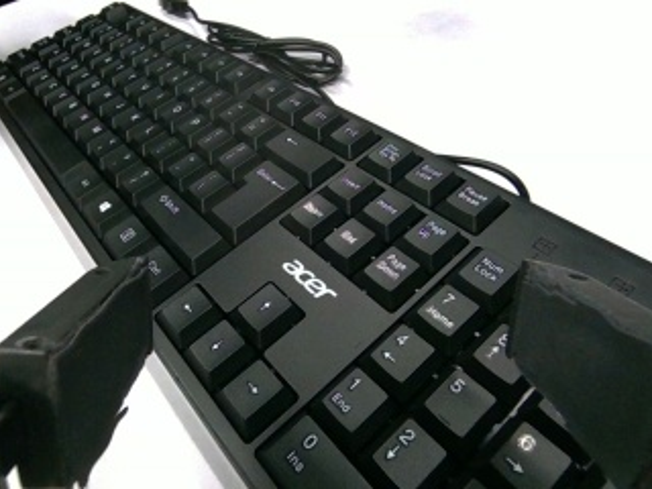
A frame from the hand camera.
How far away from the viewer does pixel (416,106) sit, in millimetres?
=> about 230 millimetres
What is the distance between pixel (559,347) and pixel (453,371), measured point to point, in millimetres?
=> about 45 millimetres
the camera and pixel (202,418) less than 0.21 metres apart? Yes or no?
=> yes
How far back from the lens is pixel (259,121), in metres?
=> about 0.21 metres
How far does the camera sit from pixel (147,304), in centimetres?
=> about 9 centimetres
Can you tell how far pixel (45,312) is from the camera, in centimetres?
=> about 7 centimetres
